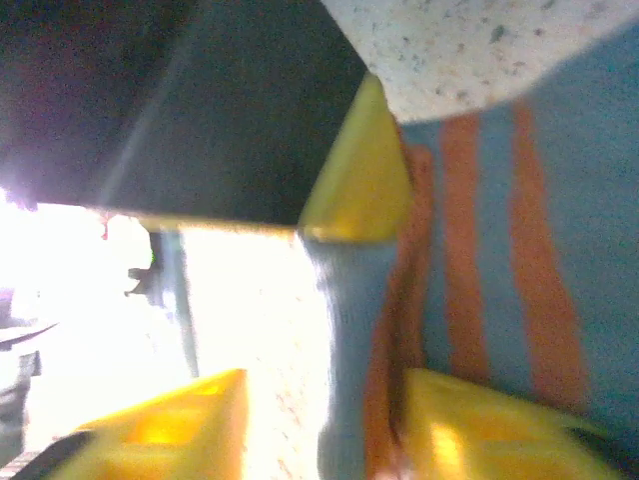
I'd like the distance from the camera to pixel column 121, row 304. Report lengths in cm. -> roughly 31.6 centimeters
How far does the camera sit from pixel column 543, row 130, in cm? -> roughly 8.6 centimeters
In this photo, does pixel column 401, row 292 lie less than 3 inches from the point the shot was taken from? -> no
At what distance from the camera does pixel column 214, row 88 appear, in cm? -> roughly 6.2 centimeters
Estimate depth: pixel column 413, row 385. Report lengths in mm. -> roughly 80 millimeters
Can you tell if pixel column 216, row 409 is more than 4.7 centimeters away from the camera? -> yes
